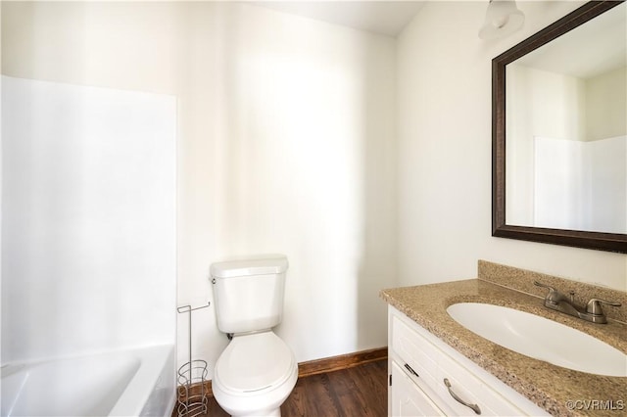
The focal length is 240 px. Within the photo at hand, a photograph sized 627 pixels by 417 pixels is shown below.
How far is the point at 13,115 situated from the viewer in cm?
117

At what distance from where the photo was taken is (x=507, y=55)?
1.03 metres

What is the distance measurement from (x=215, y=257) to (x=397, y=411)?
1.19 metres

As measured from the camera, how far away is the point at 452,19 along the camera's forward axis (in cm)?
132

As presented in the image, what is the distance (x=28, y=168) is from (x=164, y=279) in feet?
2.81

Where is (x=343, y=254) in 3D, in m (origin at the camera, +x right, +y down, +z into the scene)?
(0.22, 0.33, 1.72)

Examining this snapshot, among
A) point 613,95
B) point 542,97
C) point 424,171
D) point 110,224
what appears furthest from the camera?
point 424,171

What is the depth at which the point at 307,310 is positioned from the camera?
1.65 meters

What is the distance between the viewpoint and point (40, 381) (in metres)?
1.15

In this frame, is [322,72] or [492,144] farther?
[322,72]

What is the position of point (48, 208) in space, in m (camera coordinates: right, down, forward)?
(-1.37, 0.00, 1.22)

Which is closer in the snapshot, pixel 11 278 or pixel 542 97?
pixel 542 97

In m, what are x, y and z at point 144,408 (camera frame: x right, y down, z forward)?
(-0.67, 0.80, 0.94)

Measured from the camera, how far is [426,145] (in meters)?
1.53

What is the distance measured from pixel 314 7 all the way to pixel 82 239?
1.95 m

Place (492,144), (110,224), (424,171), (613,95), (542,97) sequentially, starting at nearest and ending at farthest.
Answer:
(613,95)
(542,97)
(492,144)
(110,224)
(424,171)

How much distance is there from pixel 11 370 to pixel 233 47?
2.07 metres

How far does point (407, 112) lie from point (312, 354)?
6.12 ft

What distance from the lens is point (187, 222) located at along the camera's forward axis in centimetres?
144

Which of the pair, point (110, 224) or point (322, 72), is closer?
point (110, 224)

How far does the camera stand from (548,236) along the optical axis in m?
0.89

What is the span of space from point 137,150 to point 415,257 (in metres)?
1.87

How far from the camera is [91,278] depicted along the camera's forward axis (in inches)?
50.3
